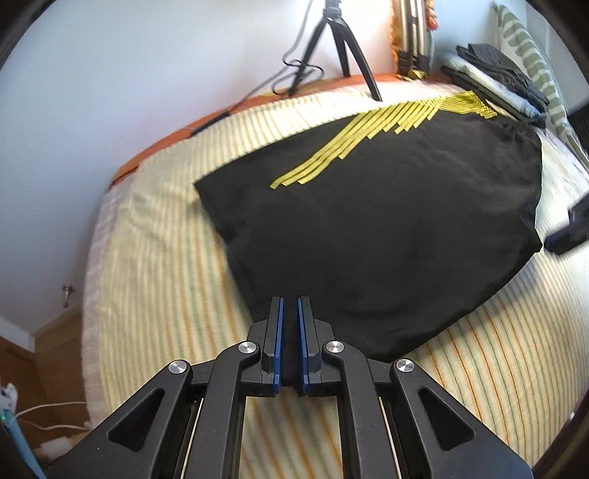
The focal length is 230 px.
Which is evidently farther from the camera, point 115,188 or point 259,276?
point 115,188

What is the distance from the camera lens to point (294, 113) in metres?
0.280

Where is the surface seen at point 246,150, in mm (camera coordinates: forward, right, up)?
(244, -52, 110)

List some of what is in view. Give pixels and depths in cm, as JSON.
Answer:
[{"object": "sheet", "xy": [154, 258], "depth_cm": 18.5}]

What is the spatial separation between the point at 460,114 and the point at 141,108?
54.0 cm

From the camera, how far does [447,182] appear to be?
0.548 ft

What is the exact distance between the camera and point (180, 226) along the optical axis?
198 millimetres

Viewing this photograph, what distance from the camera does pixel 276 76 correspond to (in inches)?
13.28

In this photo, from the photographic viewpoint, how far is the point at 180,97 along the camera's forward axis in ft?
1.006

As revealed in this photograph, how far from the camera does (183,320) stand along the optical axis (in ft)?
0.488

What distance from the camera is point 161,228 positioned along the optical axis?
20.4cm

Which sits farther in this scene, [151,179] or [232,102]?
[232,102]

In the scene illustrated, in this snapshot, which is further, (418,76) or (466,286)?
(418,76)

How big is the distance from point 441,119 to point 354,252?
0.864 feet

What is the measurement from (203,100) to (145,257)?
0.314 meters

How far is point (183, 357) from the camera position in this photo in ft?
0.440

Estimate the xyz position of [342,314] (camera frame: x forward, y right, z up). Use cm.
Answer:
(12.8, 3.0, -4.1)

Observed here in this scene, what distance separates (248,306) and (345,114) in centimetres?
26.5
